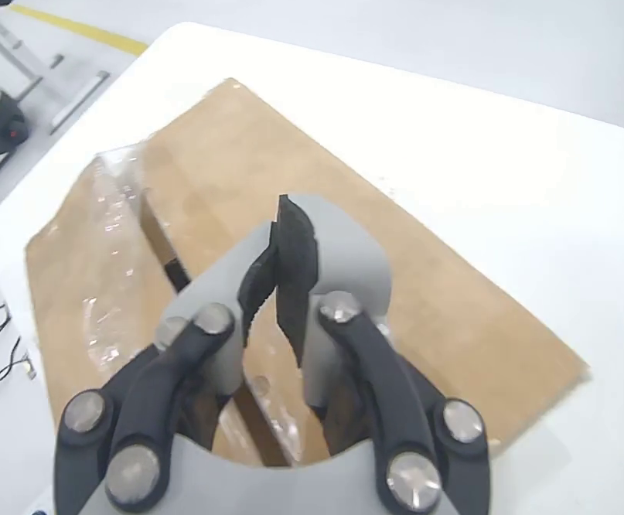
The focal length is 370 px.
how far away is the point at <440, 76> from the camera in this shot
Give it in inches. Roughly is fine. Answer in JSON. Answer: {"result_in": 47}
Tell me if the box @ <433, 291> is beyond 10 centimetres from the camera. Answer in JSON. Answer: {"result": true}
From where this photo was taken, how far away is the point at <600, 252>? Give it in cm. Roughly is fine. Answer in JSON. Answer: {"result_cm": 31}
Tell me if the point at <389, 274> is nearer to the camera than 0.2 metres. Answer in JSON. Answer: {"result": true}
